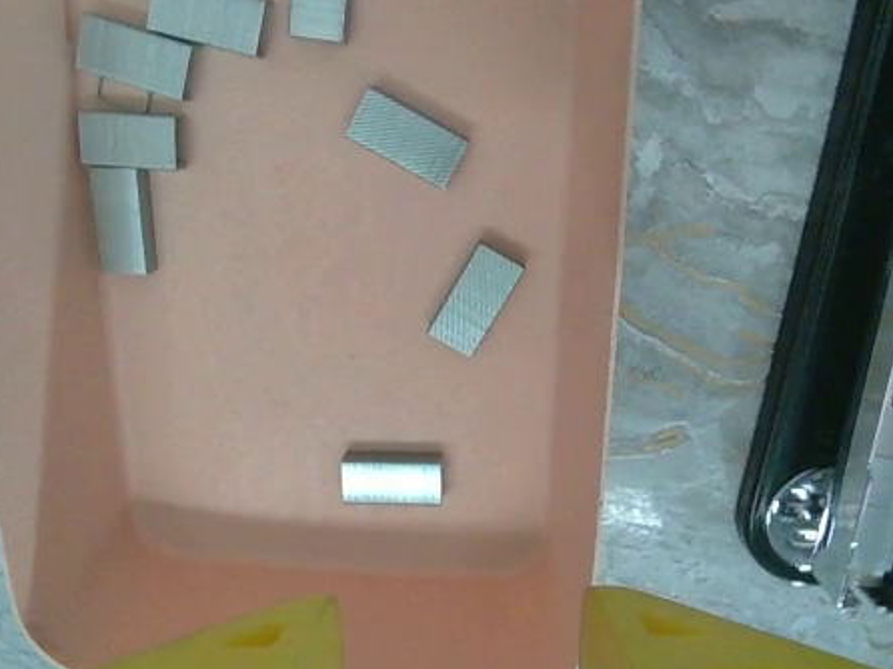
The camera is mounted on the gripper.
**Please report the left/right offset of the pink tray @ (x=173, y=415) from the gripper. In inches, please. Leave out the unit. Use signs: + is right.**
-2.9

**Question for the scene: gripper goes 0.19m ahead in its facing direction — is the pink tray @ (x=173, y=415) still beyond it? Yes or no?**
No.

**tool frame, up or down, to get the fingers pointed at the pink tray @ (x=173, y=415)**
down

